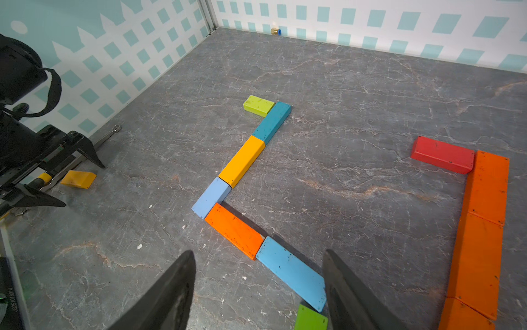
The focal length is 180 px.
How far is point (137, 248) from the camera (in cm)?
28.2
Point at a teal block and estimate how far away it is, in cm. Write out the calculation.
Position in the image: (272, 121)
Edge pixels: (259, 139), (286, 103)
Size in the image = √((286 - 259)² + (139 - 103)²) = 45 px
Physical size ≈ 8.7 cm
Distance from the camera = focal length · physical size / size in the image = 180 · 8.7 / 45 = 34.8 cm
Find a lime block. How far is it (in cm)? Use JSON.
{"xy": [258, 104], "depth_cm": 36.8}
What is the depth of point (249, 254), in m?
0.233
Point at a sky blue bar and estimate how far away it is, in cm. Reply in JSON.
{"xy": [291, 271], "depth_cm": 21.4}
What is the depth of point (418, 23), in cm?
36.4
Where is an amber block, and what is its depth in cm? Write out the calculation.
Position in the image: (242, 161)
Edge pixels: (225, 182), (260, 139)
Size in the image = √((260 - 225)² + (182 - 139)²) = 55 px
Physical size ≈ 8.9 cm
Distance from the camera = focal length · physical size / size in the image = 180 · 8.9 / 55 = 29.1 cm
